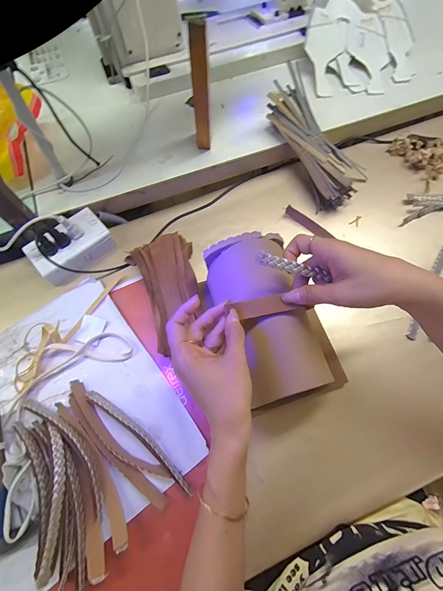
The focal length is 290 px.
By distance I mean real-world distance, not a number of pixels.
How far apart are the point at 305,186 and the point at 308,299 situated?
0.310 m

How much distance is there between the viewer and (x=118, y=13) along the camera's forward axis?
518mm

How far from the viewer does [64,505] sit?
0.333 metres

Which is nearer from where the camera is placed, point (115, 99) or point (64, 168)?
point (64, 168)

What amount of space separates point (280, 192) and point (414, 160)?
0.835 ft

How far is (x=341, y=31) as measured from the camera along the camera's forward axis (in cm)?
59.1

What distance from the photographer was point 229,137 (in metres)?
0.542

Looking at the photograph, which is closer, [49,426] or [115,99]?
[49,426]

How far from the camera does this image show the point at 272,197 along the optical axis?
0.521 metres

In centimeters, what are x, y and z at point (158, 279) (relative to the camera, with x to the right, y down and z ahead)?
(-9.3, -2.3, 42.1)

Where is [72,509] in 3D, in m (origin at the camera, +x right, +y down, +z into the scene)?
(-0.176, 0.253, 0.337)

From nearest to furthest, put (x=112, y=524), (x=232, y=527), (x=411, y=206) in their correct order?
(x=232, y=527)
(x=112, y=524)
(x=411, y=206)

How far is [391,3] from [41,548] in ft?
3.505

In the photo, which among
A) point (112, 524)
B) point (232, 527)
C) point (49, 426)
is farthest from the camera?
point (49, 426)

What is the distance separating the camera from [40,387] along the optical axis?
40.6cm

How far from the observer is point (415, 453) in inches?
14.09

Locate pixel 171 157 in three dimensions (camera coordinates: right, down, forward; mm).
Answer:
(-89, -249, 518)

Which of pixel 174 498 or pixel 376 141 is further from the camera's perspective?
pixel 376 141

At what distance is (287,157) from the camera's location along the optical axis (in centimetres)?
52.2

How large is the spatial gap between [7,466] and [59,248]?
0.300 metres

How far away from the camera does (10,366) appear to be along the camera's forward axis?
41.7cm

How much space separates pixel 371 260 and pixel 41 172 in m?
0.550

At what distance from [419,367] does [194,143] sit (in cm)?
51.4
